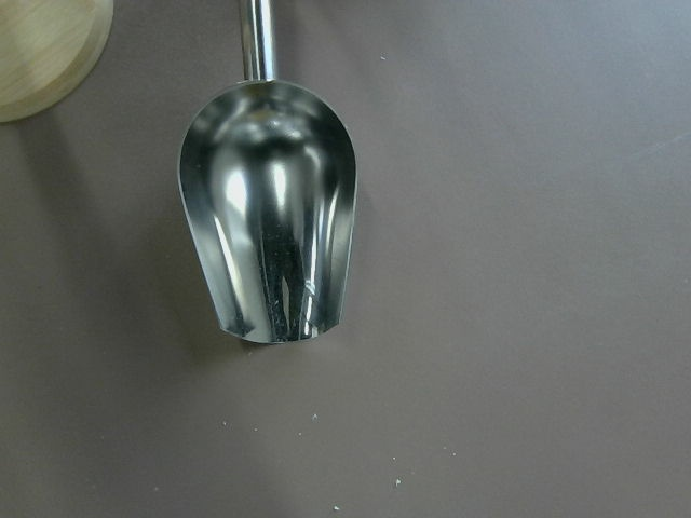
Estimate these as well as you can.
Question: Need depth of the spot at x=153, y=447 from the camera.
Answer: 29.7 cm.

Question: Give me the range from the camera to the spot at x=633, y=176.
Answer: 32.3 cm.

Question: depth of the spot at x=549, y=229
Answer: 31.7 cm.

Question: Work out how far the spot at x=213, y=479 is from the camera's viewpoint.
Answer: 29.7 cm.

Question: Estimate how far the spot at x=153, y=447 lies from the spot at x=384, y=87 in the physical scene.
Answer: 26.3 cm.

Question: Check whether the distance from the camera to the spot at x=326, y=343 is below 24 cm.
Answer: Nope.

